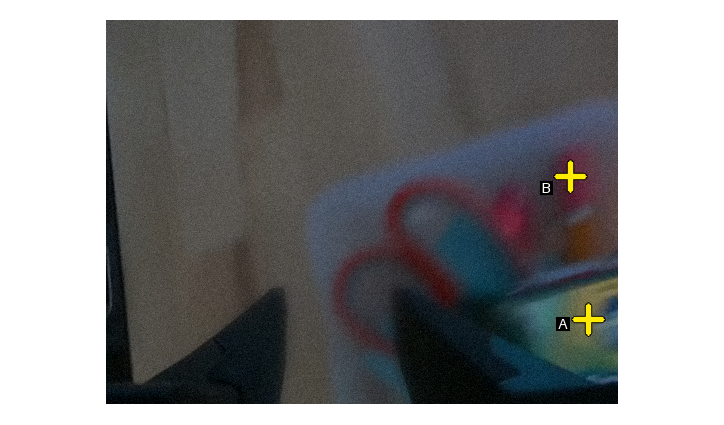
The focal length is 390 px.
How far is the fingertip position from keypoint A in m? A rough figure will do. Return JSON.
{"answer_m": 0.09}
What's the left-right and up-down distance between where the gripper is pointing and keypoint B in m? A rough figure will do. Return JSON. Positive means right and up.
{"right_m": 0.10, "up_m": 0.02}
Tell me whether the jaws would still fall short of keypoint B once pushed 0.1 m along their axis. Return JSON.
{"answer": false}
